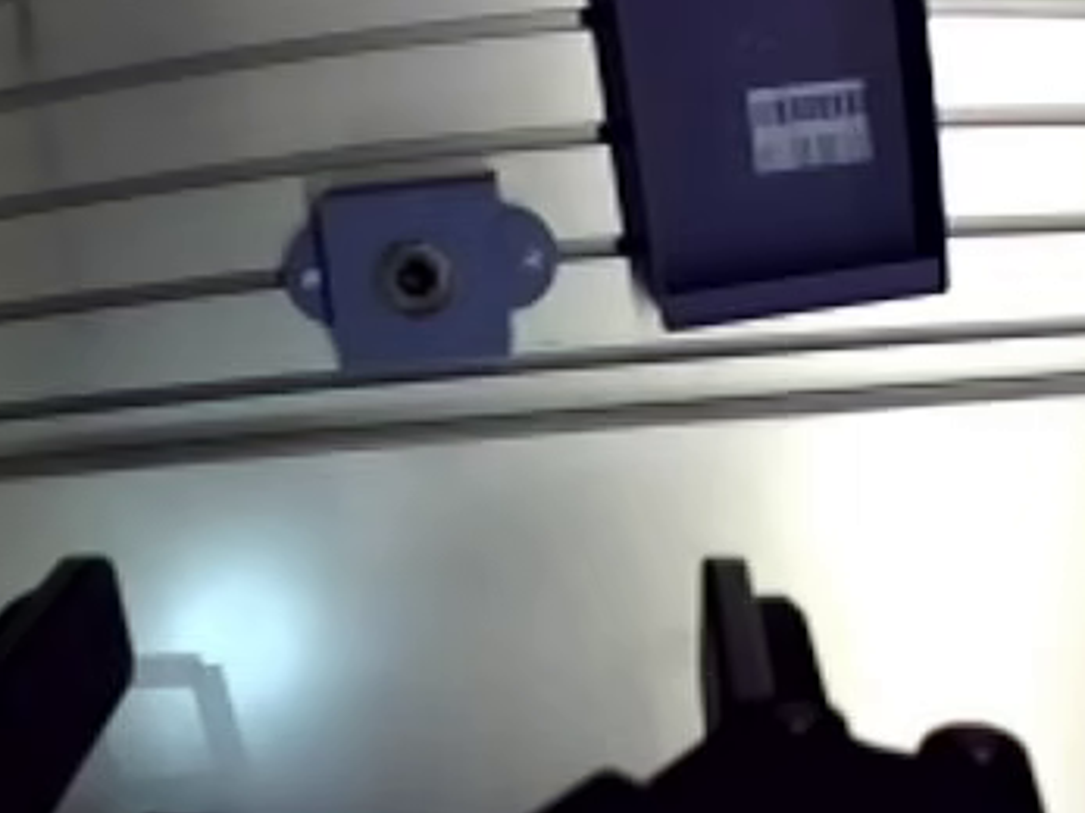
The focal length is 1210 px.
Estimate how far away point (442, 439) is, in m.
0.539
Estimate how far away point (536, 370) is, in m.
0.540
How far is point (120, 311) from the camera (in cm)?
51.8
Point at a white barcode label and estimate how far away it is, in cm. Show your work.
Location: (811, 123)
Edges: (805, 86), (814, 167)
Size in the image = sqrt((814 - 805)**2 + (167 - 86)**2) = 81 px
Real size ~ 3.5 cm
Distance = focal length * real size / size in the image = 1210 * 3.5 / 81 = 52.3 cm
